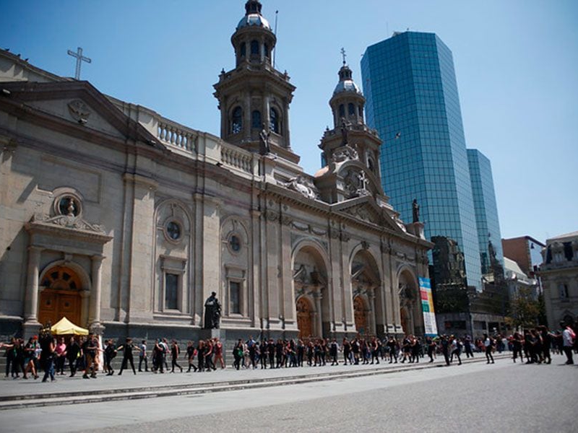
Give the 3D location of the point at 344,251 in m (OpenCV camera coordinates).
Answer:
(4.60, 2.92, 41.30)

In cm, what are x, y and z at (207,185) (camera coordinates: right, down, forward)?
(-503, -194, 3062)

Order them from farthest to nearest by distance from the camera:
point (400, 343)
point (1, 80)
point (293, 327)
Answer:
point (400, 343)
point (293, 327)
point (1, 80)

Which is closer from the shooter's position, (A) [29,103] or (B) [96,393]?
(B) [96,393]

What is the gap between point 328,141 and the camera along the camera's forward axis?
193ft

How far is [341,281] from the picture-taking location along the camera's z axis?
40175mm

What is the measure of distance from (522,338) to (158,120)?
25.5 m

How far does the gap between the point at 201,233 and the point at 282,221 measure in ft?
25.4

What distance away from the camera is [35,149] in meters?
23.0

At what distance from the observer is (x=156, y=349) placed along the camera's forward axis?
22692mm

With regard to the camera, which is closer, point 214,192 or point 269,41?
point 214,192

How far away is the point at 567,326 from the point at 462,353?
27750mm

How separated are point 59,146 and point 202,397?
1656cm

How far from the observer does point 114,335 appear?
24.0 meters

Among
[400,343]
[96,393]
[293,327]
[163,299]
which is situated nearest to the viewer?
[96,393]

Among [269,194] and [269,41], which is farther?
[269,41]

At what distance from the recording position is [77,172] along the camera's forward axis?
2458 cm

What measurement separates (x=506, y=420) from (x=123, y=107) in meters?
25.4

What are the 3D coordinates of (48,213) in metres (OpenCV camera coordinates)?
(-11.16, -0.15, 22.95)

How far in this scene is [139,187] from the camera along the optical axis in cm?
2679

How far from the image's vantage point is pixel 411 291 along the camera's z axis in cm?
5268

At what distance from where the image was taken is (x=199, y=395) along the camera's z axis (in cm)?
1333

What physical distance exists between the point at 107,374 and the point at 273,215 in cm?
1725
